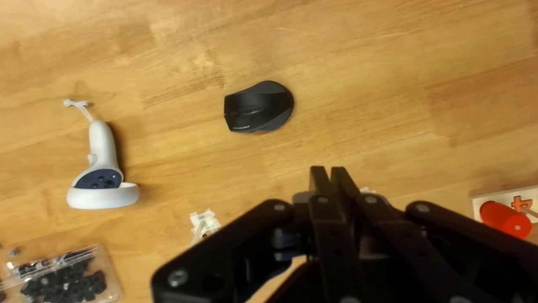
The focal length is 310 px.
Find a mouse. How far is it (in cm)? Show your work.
Position in the image: (260, 106)
Edges: (223, 109), (294, 103)
Size in the image = √((294 − 223)² + (109 − 103)²) = 71 px
Actual size ≈ 10.4 cm
Depth = focal length × actual size / size in the image = 310 × 10.4 / 71 = 45.4 cm
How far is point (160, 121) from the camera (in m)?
0.48
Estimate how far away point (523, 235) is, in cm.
40.8
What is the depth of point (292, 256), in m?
0.13
